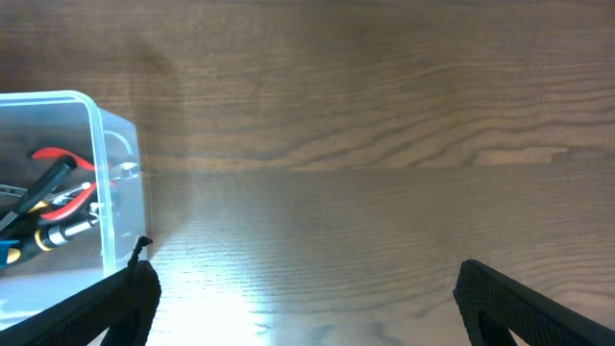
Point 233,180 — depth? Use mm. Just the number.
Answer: 353
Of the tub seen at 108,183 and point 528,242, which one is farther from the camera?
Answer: point 528,242
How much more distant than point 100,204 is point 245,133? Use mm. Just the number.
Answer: 103
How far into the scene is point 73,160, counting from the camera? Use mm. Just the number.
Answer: 329
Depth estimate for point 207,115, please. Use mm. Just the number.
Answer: 351
